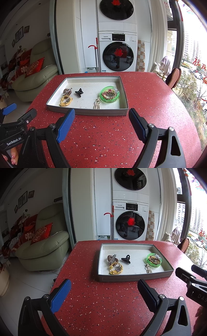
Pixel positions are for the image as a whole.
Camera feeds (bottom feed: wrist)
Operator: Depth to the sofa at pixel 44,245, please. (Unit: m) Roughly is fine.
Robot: About 0.73 m
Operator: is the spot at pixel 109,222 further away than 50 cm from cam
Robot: Yep
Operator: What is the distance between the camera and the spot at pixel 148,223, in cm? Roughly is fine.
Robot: About 117 cm
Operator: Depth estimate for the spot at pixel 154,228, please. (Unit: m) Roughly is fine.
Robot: About 1.20 m
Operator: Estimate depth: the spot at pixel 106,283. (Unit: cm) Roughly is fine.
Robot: About 25 cm
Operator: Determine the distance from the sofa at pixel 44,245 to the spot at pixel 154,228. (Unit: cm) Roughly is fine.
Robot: About 173 cm
